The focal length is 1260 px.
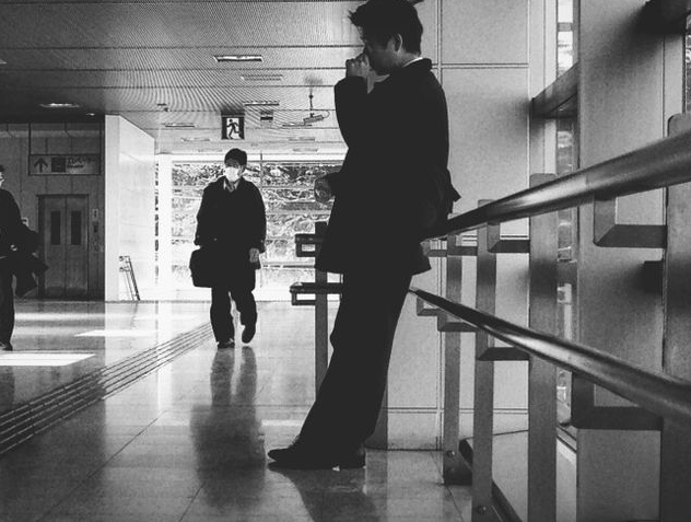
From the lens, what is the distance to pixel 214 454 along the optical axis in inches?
208

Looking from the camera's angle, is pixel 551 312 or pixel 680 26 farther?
pixel 680 26

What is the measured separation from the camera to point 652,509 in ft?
12.6

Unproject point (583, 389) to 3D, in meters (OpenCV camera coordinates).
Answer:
(0.42, 0.23, 2.29)

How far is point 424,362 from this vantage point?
591 cm

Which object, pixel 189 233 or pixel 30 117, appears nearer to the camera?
pixel 30 117

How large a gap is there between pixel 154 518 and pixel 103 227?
949 inches

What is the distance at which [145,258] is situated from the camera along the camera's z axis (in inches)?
1139

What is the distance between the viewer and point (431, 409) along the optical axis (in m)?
5.87

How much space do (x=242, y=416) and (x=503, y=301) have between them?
155 cm

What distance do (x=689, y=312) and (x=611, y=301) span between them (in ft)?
7.77

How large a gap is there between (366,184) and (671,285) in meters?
2.76

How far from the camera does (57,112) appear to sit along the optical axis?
24512 millimetres

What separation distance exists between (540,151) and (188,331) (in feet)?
29.3

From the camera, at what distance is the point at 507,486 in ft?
13.5

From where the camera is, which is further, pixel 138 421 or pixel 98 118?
pixel 98 118

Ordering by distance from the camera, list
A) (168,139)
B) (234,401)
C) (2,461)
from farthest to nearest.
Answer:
(168,139)
(234,401)
(2,461)

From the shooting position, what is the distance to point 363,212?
4.36 meters

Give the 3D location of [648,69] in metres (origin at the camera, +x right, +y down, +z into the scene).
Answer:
(0.94, -0.60, 4.04)

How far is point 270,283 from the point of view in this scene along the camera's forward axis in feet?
115

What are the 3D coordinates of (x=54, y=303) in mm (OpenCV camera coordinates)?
(-5556, 814, 23628)

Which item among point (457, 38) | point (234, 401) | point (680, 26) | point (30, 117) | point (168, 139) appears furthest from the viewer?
point (168, 139)

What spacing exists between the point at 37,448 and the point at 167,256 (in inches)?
1023
